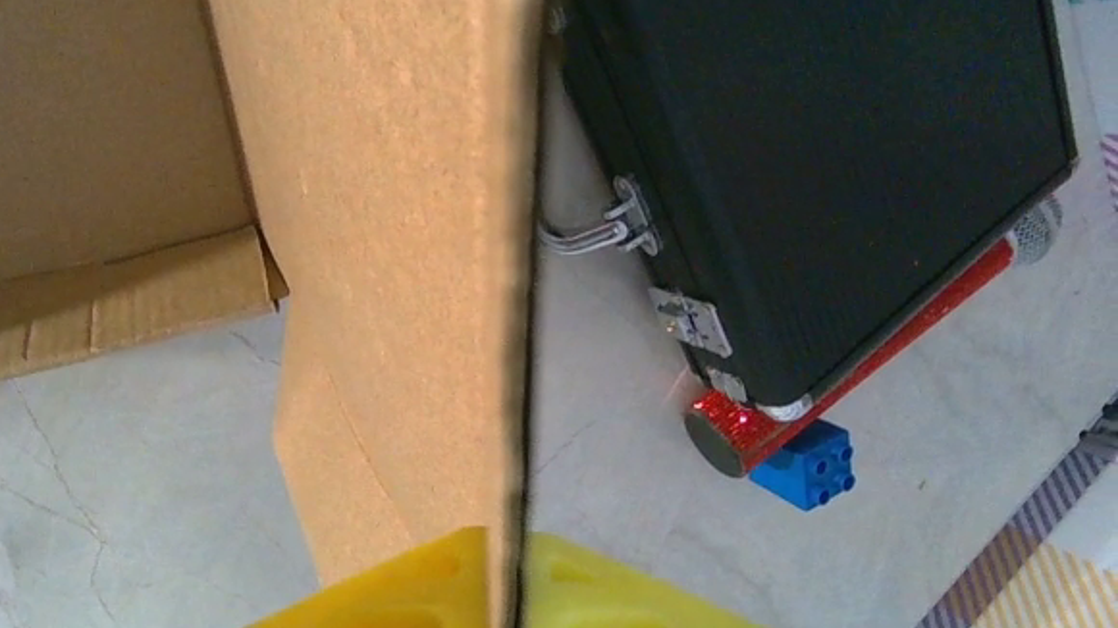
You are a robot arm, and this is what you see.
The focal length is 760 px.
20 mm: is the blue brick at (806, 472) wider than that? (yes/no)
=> Yes.
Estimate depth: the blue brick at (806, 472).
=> About 35 cm.
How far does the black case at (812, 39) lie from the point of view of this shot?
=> About 27 cm.
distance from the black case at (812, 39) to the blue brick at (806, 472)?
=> About 20 cm.
